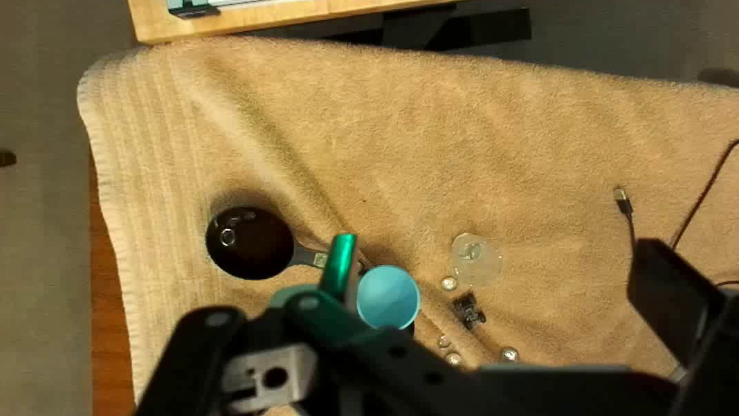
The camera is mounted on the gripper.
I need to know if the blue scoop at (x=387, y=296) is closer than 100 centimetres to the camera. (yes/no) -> Yes
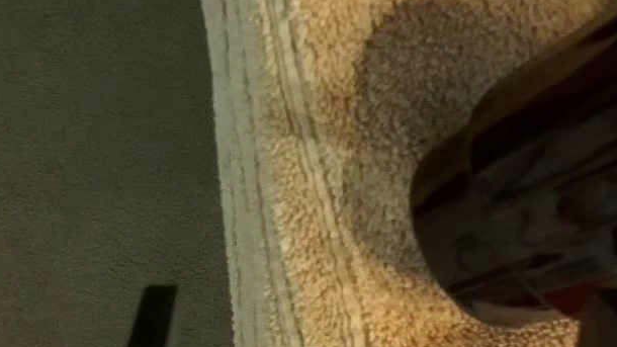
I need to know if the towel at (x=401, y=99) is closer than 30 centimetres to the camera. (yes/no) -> Yes
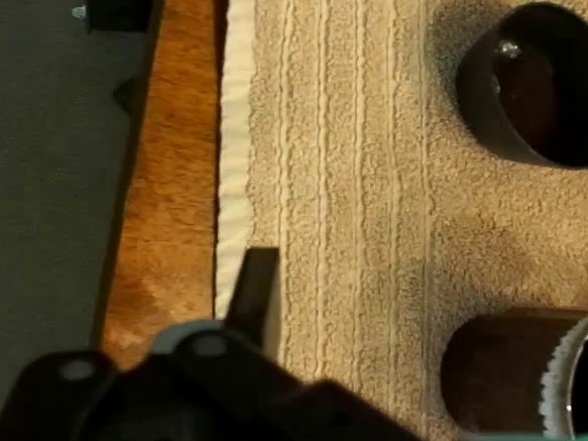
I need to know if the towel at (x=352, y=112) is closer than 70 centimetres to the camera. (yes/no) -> Yes
